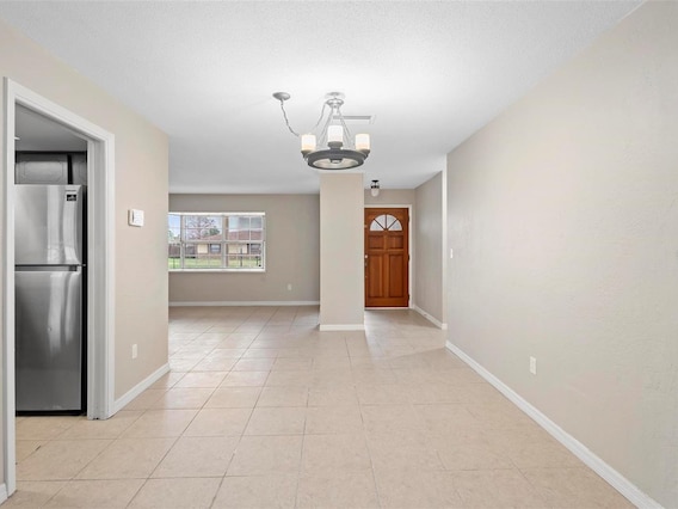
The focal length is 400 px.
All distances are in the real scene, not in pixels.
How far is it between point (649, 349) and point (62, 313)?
3729mm

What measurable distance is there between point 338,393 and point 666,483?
223 cm

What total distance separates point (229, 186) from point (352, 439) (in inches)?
235

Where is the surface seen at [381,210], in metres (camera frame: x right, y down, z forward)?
(0.85, -0.87, 8.06)

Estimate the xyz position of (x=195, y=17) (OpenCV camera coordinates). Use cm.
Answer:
(-72, -118, 201)

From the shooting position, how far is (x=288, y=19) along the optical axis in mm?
2026

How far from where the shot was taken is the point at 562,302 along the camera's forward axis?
8.49 ft

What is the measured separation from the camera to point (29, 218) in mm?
3045

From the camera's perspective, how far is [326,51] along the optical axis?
2.35 meters

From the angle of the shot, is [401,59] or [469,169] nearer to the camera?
[401,59]

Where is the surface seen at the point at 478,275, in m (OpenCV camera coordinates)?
(1.40, 0.21, 4.07)

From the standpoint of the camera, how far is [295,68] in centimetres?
257

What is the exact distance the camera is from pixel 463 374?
398 cm

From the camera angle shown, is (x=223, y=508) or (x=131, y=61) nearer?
(x=223, y=508)

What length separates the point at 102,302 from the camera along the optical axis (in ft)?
9.74

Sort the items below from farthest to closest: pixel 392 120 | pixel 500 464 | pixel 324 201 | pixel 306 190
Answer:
pixel 306 190 → pixel 324 201 → pixel 392 120 → pixel 500 464

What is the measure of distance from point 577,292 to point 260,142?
3376 millimetres

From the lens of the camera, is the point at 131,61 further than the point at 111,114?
No

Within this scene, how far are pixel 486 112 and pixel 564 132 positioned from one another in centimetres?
100

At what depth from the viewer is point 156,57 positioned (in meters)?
2.43

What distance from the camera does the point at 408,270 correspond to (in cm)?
810

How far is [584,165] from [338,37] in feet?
5.23

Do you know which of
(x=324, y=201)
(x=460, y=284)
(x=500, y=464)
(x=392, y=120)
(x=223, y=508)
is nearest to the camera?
(x=223, y=508)
